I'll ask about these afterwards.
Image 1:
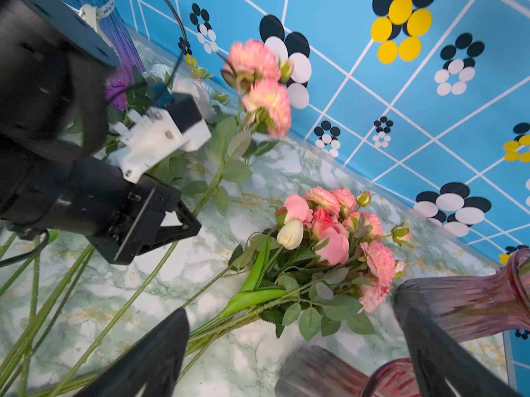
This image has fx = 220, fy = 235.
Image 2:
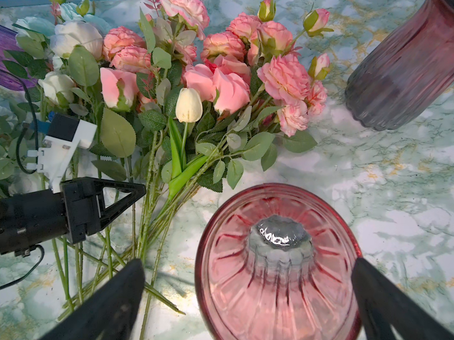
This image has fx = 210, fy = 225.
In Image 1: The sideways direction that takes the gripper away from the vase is left.
